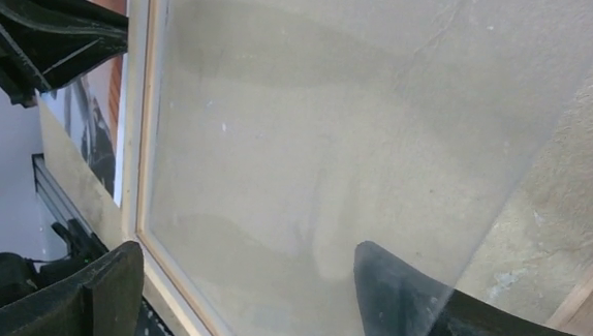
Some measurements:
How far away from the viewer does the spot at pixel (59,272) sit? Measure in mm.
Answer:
505
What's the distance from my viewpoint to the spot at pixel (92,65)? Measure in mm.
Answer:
328
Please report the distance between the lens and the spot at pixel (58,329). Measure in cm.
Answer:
7.7
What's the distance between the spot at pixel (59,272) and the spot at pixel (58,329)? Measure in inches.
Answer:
19.7
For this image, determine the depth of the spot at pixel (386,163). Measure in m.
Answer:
0.207
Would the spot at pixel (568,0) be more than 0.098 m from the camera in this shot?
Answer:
Yep
